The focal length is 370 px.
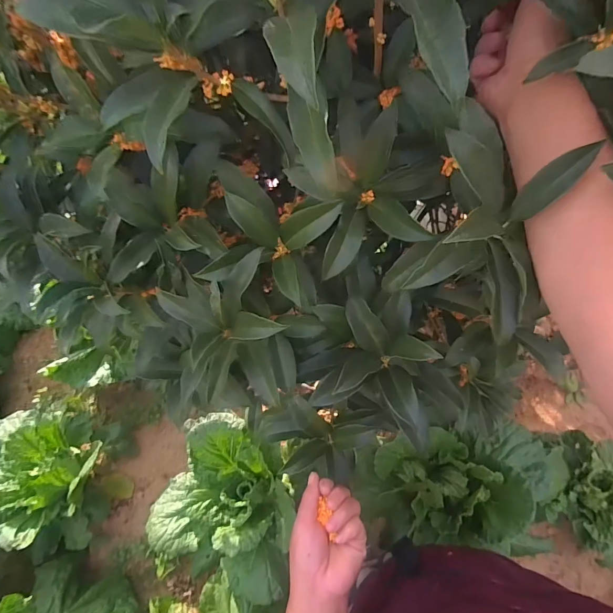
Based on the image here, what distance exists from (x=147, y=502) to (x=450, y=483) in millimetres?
985

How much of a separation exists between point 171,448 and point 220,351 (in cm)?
105.3

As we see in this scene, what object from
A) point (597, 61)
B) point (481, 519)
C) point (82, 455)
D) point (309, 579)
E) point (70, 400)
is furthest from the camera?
point (70, 400)

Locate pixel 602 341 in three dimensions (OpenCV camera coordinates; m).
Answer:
(0.200, 0.025, 0.242)

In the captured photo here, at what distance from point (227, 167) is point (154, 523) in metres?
1.066

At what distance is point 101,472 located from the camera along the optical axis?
122.2cm

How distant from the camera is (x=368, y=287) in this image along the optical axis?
1.409 feet

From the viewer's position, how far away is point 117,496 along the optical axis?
120.5 centimetres

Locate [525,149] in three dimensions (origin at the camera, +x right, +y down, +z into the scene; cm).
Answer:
(18.0, -12.5, 31.5)

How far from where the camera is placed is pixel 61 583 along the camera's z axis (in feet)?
3.309

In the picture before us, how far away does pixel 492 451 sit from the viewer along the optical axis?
105.0cm

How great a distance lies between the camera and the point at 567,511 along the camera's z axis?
3.312 ft

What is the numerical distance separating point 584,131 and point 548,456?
107.3 centimetres

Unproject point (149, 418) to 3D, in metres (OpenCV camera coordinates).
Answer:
(-0.575, 0.419, 1.339)

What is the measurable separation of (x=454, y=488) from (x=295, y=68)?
1.070 m

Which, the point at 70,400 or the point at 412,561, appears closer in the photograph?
the point at 412,561

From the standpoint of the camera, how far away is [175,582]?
111.6 centimetres

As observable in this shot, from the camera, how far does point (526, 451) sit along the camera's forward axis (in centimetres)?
104.8

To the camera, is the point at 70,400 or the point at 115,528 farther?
the point at 70,400

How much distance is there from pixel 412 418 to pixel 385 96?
0.341m

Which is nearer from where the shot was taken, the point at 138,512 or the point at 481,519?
the point at 481,519

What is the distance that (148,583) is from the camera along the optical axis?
1.136 metres

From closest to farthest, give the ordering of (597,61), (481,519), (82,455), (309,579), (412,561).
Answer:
(597,61) → (309,579) → (412,561) → (481,519) → (82,455)
